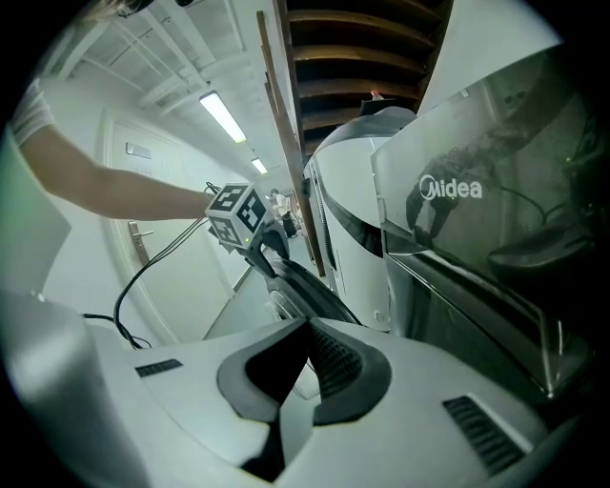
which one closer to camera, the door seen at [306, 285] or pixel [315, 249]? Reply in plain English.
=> the door seen at [306, 285]
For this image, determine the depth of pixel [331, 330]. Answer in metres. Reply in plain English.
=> It's about 0.08 m away.
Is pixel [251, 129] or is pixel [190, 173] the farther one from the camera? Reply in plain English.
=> pixel [251, 129]
